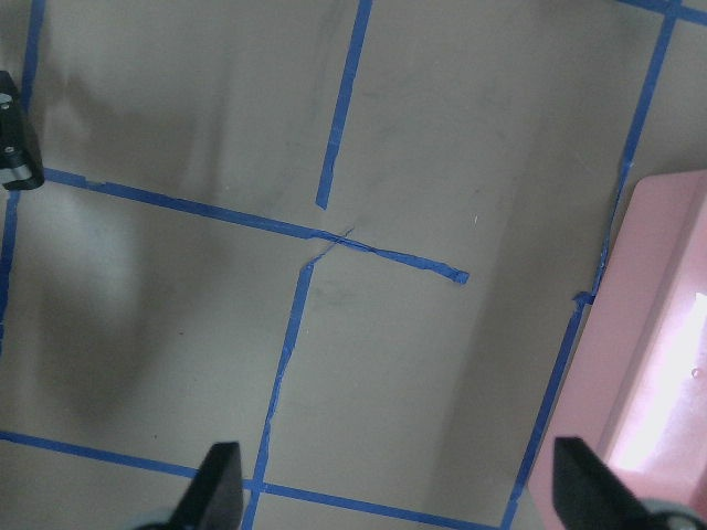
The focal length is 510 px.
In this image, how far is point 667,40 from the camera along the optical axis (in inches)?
15.97

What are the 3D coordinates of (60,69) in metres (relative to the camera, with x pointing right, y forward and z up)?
(-0.229, 0.396, 0.154)

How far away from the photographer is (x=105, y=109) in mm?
403

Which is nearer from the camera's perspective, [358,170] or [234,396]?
[358,170]

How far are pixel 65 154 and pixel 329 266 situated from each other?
23.0cm

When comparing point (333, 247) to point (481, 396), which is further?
point (481, 396)

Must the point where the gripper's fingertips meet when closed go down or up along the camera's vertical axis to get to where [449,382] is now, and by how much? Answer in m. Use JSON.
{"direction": "down", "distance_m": 0.045}

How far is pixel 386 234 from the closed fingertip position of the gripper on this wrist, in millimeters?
282

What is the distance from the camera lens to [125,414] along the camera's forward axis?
452 millimetres

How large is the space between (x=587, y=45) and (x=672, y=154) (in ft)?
0.378

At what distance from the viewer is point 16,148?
0.329 metres

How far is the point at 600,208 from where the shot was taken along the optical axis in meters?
0.431

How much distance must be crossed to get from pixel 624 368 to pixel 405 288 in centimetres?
17.5

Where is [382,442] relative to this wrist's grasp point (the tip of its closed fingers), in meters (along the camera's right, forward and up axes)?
(0.013, 0.305, -0.102)

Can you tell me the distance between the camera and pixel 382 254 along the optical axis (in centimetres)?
43.2

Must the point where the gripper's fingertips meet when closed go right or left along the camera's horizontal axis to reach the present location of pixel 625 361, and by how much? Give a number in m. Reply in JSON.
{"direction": "right", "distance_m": 0.186}

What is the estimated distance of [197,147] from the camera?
0.411m

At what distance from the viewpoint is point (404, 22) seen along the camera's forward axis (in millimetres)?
398

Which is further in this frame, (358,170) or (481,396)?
(481,396)

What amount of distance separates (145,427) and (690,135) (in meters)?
0.529

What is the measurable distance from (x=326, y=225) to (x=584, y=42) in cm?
25.2

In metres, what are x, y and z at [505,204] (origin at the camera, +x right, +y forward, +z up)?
(0.125, 0.428, 0.052)

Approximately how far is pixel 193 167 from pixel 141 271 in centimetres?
9.8

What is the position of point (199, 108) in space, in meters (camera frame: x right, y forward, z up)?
(-0.123, 0.405, 0.125)

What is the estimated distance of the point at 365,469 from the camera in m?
0.470
